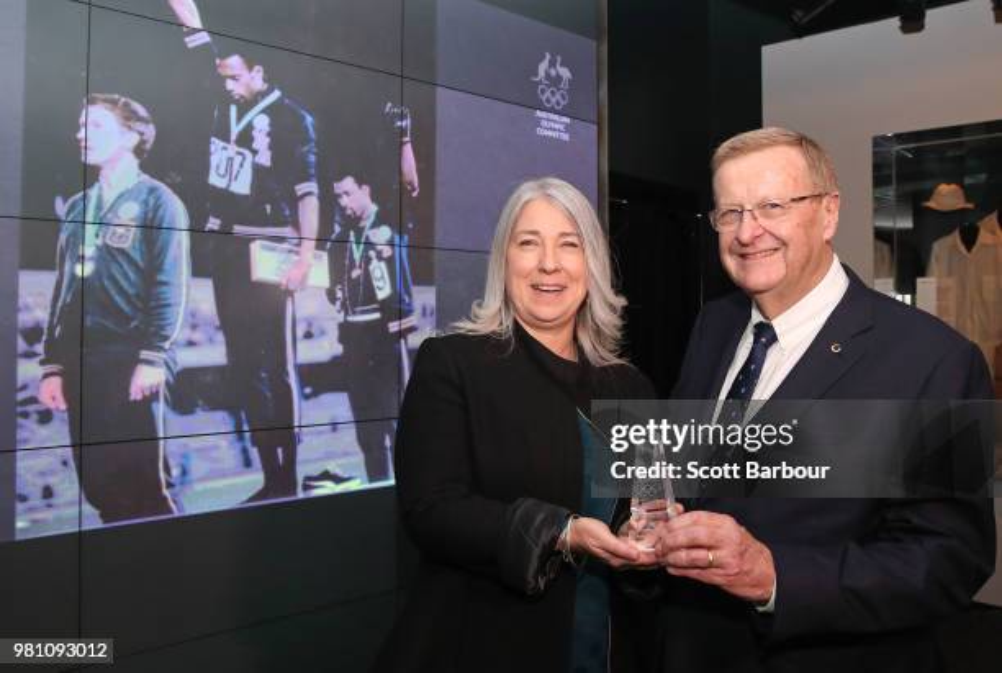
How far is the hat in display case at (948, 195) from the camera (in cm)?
496.9
